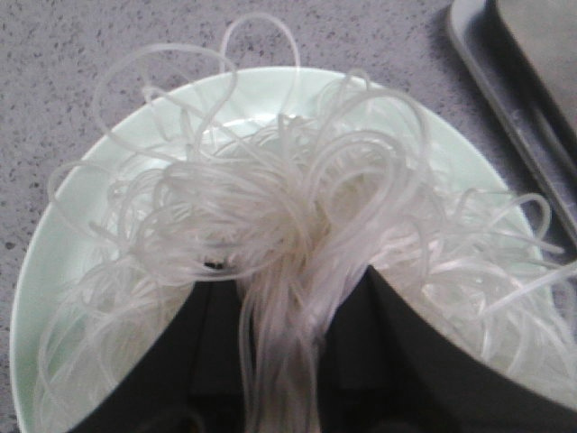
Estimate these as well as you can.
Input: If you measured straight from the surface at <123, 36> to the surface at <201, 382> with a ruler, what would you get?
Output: 6.6 inches.
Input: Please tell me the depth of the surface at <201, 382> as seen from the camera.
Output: 2.9 inches.
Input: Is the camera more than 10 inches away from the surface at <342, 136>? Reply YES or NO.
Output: NO.
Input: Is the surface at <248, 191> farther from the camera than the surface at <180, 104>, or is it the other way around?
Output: The surface at <180, 104>.
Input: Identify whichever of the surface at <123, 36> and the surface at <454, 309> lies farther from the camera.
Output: The surface at <123, 36>.
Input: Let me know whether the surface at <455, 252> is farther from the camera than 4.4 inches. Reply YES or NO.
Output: YES.
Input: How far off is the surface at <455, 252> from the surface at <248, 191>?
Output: 2.8 inches.
